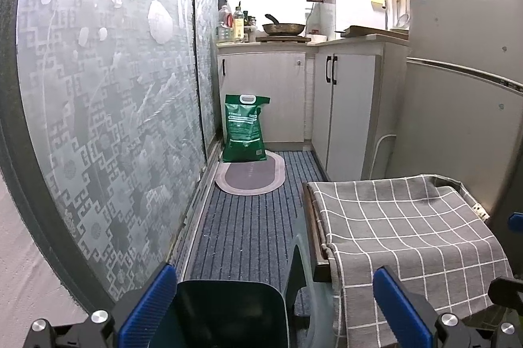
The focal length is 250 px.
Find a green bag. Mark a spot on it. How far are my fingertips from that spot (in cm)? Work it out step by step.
Where the fingertips would meet: pixel (272, 260), depth ≈ 13.1 cm
Green bag: pixel (245, 143), depth ≈ 144.5 cm
Ahead = object depth − fingertip depth = 144.5 − 13.1 = 131.4 cm
Right of the fingertips ≈ -16.5 cm
Down from the fingertips ≈ -35.2 cm
Total distance = √(ahead² + right² + down²) = √(131.4² + (-16.5)² + (-35.2)²) = 137.0 cm
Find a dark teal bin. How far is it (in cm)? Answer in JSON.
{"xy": [211, 319], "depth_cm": 46.9}
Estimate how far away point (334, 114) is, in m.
1.027
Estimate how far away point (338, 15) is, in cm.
115.1
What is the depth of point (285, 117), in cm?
151.6
